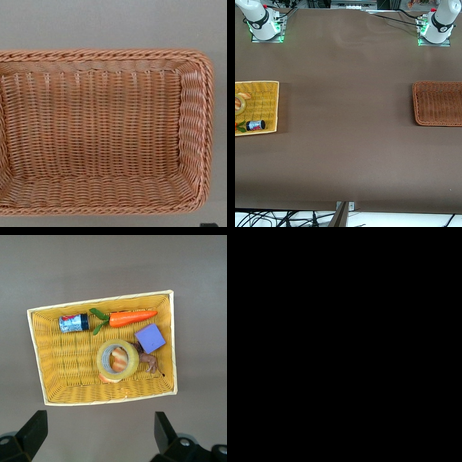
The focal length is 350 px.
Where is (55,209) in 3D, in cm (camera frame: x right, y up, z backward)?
(-8.6, -14.1, -52.6)

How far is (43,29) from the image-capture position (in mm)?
516

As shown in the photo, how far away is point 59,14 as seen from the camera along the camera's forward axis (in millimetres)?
510

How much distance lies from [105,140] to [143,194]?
3.94 inches

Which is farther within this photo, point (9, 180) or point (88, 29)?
point (9, 180)

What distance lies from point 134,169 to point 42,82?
0.201m

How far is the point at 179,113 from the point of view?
545 millimetres

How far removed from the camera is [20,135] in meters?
0.555

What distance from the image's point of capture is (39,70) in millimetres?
520

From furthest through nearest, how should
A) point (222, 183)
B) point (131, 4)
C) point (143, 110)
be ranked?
point (222, 183) → point (143, 110) → point (131, 4)

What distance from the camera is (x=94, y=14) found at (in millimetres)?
510

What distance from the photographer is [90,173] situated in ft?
1.878

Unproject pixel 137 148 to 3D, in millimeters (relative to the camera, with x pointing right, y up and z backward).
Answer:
(38, -55, -561)

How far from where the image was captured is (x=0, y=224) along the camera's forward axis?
598 mm

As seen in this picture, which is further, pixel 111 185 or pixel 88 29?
pixel 111 185

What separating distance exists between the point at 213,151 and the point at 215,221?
12.6cm

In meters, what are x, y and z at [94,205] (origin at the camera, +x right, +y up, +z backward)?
(-0.027, -0.136, -0.529)

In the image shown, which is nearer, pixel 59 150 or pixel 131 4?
pixel 131 4

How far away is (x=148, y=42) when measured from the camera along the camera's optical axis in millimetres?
521

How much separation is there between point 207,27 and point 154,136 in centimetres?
18.4

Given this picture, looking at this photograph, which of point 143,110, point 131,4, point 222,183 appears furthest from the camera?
point 222,183

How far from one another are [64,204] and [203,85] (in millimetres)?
268

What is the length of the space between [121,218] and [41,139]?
0.617 ft
